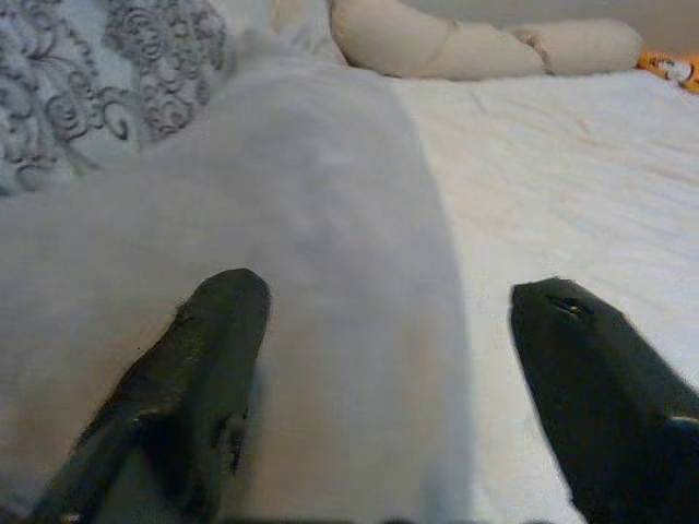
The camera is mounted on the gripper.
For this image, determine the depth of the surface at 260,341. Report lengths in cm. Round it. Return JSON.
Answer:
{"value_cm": 10}
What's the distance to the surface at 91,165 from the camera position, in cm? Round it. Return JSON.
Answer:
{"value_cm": 21}
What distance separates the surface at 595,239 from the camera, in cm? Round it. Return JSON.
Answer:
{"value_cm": 47}
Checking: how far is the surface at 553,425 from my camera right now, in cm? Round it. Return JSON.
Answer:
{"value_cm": 8}
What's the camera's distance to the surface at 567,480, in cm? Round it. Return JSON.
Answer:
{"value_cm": 8}
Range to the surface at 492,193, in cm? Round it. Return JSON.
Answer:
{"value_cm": 56}
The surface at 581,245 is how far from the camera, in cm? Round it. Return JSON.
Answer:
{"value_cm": 47}
